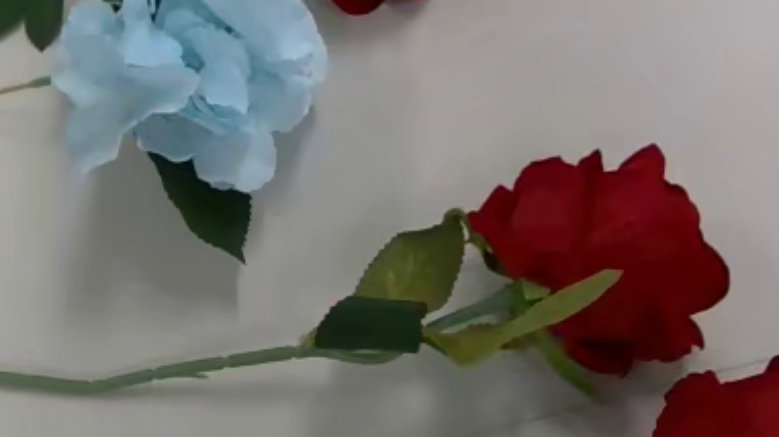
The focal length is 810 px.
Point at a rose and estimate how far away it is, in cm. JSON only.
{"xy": [553, 225], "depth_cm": 26.8}
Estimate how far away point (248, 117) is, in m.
0.339
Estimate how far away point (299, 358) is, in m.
0.329
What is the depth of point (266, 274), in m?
0.353
